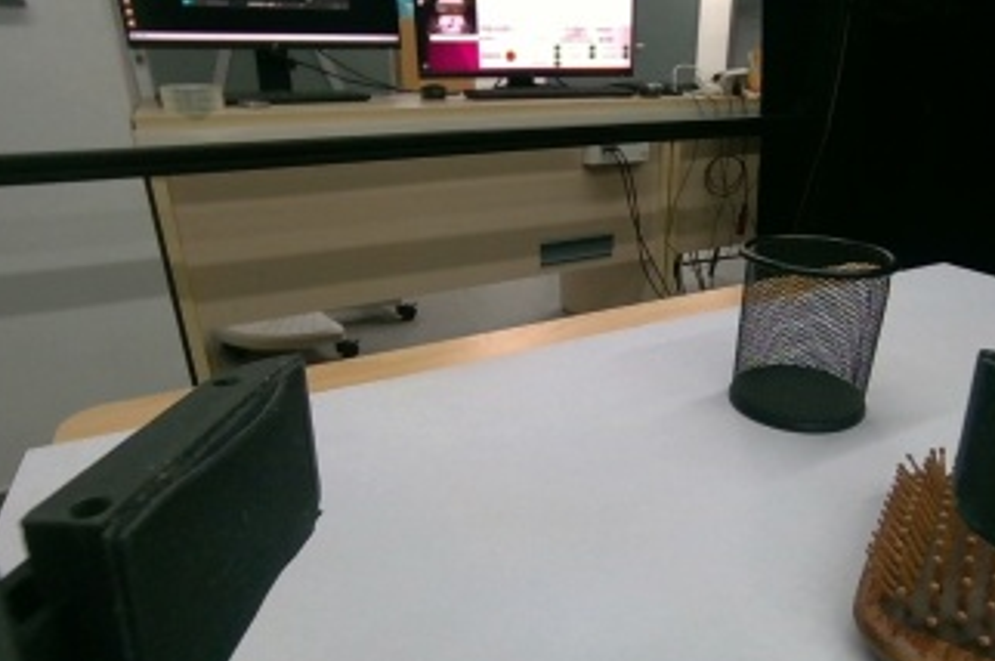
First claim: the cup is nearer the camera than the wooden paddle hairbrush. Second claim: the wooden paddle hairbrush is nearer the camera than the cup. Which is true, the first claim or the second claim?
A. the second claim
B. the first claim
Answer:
A
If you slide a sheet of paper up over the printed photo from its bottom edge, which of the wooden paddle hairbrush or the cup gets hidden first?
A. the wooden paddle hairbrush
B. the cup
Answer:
A
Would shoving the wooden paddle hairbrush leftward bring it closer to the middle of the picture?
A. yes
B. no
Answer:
A
